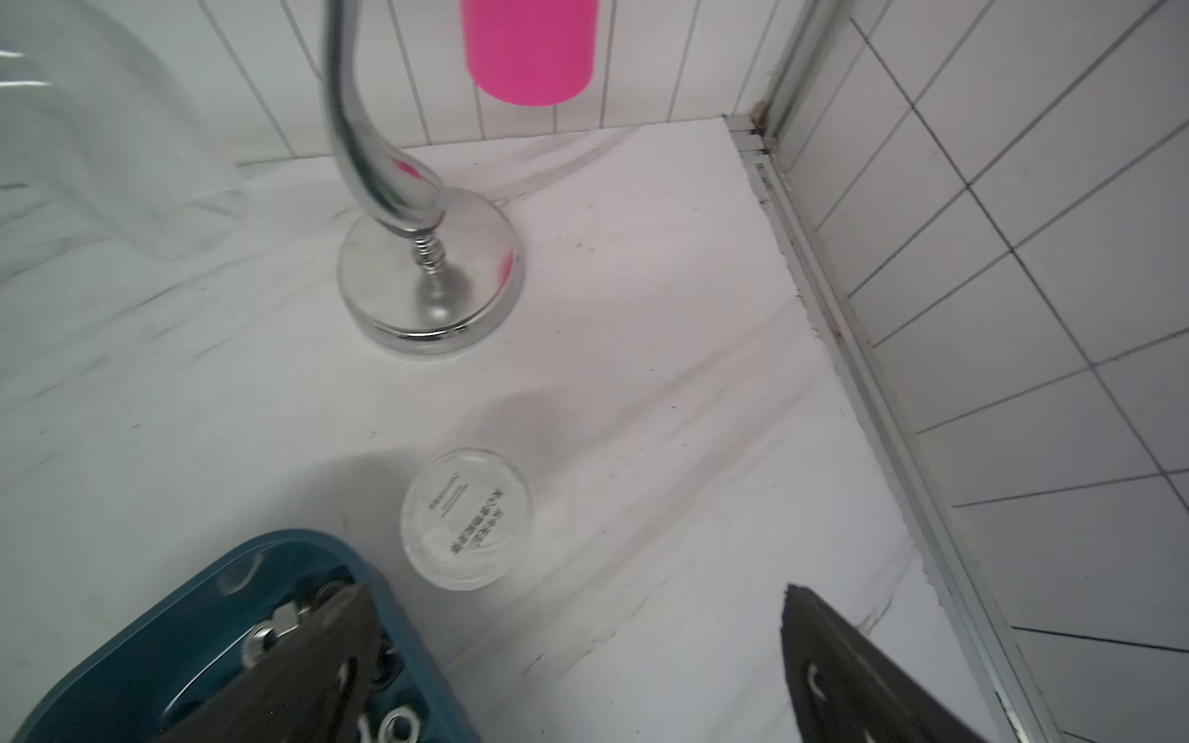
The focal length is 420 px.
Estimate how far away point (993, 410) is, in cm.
30.5
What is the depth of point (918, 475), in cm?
31.1
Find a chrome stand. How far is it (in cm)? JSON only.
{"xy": [428, 277], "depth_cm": 32.8}
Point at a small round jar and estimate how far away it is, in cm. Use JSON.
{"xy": [466, 518], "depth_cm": 22.7}
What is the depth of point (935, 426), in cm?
33.7
